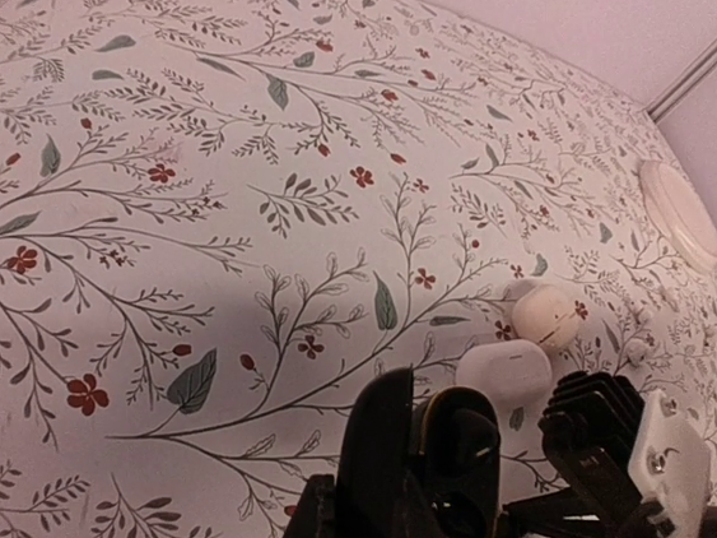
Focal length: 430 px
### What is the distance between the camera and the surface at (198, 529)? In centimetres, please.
The surface at (198, 529) sits about 15.0 centimetres away.

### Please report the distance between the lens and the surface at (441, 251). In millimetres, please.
It's 278 millimetres away.

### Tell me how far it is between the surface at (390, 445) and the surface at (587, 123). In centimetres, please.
I'd say 56.7 centimetres.

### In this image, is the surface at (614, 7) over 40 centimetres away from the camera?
Yes

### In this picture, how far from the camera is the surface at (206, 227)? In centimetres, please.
22.0 centimetres or so.

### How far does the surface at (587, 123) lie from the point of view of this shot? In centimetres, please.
Approximately 50.7 centimetres.

